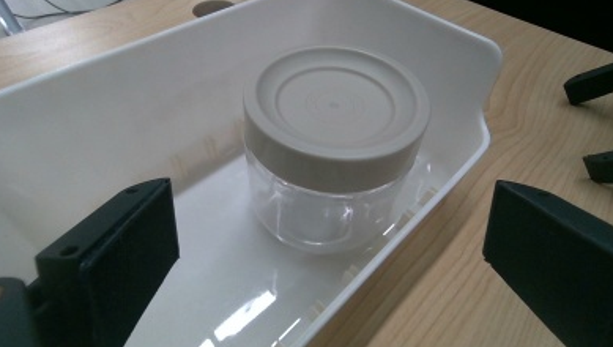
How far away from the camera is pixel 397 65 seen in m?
0.161

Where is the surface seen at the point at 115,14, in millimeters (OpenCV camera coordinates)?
(-203, -169, 358)

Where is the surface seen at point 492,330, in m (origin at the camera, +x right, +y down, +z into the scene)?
(0.095, 0.080, 0.175)

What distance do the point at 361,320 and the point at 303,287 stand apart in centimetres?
3.4

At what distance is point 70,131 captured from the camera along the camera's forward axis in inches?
6.19

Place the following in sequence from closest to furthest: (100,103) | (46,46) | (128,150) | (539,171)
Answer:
(100,103) → (128,150) → (539,171) → (46,46)

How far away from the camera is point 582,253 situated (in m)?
0.066

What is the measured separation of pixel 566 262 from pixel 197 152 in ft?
0.647

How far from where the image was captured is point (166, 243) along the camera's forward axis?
0.087m

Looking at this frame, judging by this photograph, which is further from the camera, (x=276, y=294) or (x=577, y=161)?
(x=577, y=161)

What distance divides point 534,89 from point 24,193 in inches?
15.05

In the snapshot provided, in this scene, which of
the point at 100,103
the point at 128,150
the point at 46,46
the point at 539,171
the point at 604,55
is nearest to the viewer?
the point at 100,103

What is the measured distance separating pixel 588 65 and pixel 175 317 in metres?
0.425

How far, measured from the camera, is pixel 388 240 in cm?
20.2

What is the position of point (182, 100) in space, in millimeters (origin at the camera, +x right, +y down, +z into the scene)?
(-71, -42, 193)

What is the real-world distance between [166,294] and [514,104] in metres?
0.304

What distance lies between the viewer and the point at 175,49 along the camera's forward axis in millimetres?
174

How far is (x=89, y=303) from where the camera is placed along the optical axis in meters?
0.060

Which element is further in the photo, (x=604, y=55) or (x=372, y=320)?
(x=604, y=55)

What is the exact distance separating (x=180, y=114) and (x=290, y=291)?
0.117 m

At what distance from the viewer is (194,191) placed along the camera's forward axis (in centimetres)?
21.6

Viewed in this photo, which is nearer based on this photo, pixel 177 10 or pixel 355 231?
pixel 355 231

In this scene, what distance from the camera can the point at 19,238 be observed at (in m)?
0.158
